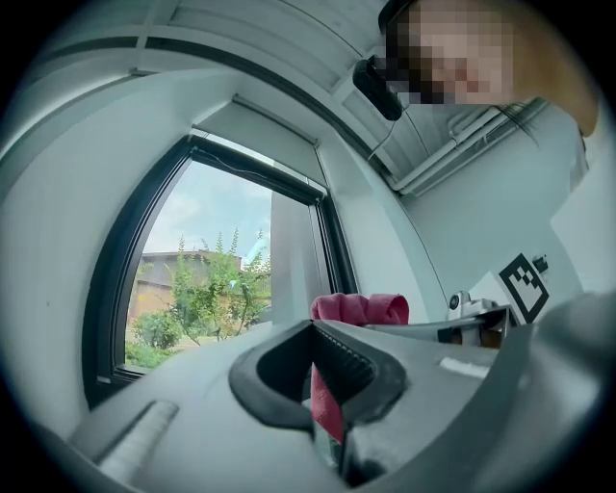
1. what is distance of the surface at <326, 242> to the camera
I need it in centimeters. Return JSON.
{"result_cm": 65.8}
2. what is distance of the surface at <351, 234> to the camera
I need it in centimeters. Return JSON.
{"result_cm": 64.0}
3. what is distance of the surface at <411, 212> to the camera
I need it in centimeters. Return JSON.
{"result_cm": 169.8}
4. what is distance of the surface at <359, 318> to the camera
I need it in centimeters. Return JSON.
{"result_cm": 11.4}
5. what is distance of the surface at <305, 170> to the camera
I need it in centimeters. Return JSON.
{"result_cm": 71.5}
